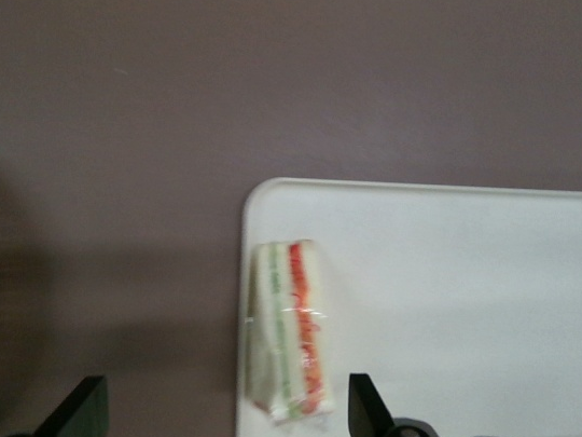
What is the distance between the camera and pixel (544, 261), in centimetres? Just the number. 40.8
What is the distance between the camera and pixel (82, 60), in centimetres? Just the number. 34.5
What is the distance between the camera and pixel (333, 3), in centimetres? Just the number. 37.3
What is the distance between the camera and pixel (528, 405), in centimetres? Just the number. 41.1
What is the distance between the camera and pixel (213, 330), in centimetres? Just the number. 36.8
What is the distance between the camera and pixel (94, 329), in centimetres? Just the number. 35.3
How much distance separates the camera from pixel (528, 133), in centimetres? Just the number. 40.3
